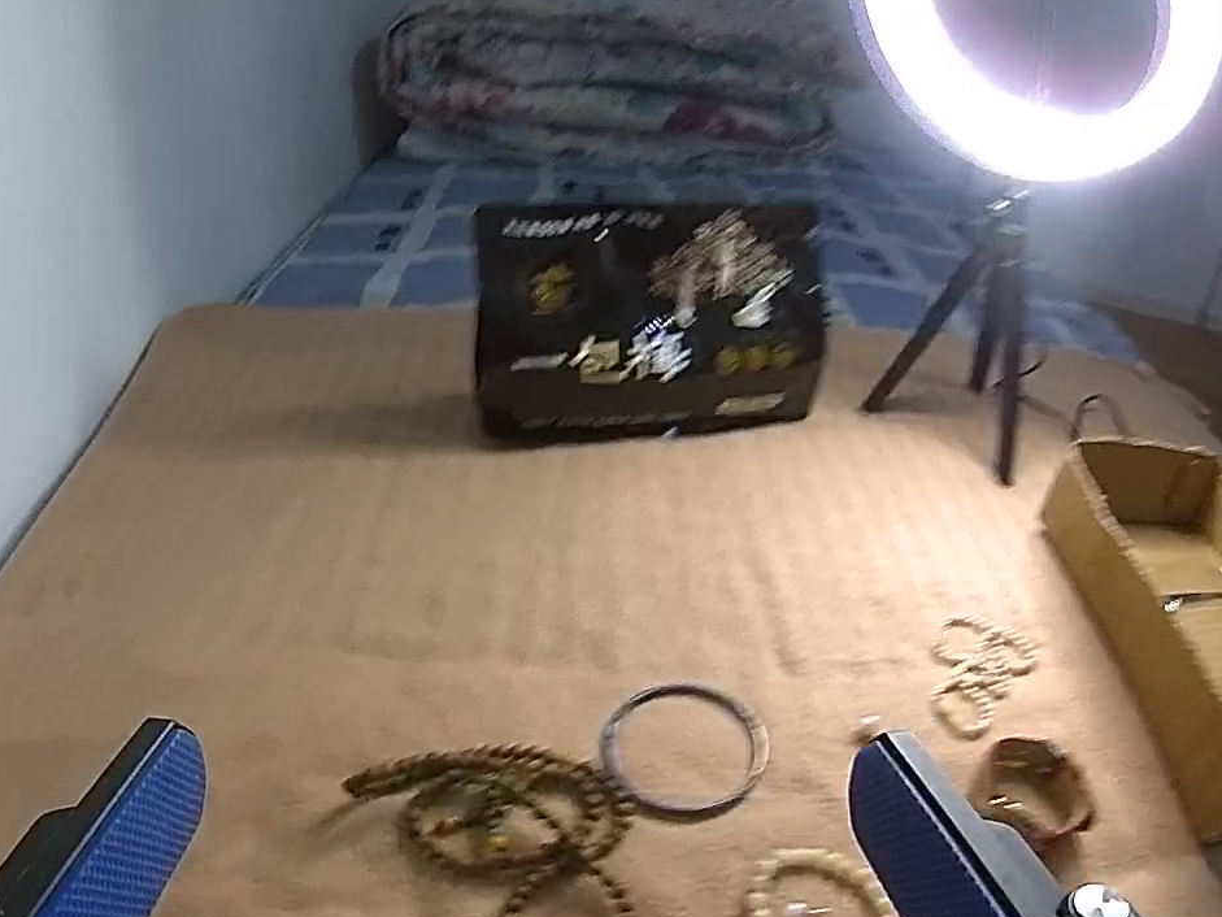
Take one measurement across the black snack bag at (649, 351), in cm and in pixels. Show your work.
True size ≈ 14.8 cm
Endpoints: (645, 205), (652, 433)
Apparent size = √((652 − 645)² + (433 − 205)²) = 228 px
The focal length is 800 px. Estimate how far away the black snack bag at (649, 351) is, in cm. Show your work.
Distance = focal length × true size ÷ apparent size = 800 × 14.8 ÷ 228 = 51.9 cm
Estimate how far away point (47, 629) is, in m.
0.377
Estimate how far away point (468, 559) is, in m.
0.430
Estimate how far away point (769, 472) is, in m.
0.496
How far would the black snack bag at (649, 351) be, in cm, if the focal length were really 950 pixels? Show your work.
Distance = focal length × true size ÷ apparent size = 950 × 14.8 ÷ 228 = 61.7 cm
